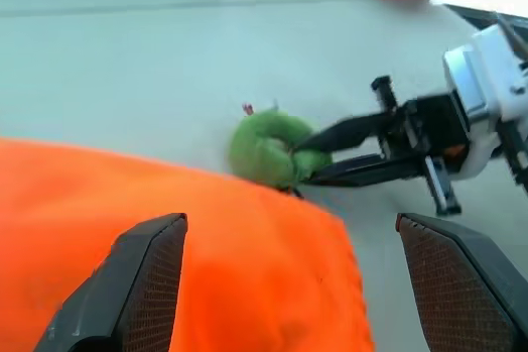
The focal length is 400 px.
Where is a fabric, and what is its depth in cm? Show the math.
Position in the image: (266, 136)
Opposite edges: (234, 134), (322, 167)
Size in the image = √((322 − 234)² + (167 − 134)²) = 94 px
Real size ≈ 6.0 cm
Depth = focal length × real size / size in the image = 400 × 6.0 / 94 = 25.5 cm
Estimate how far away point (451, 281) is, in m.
0.08
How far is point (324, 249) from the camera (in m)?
0.19
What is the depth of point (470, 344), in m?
0.07
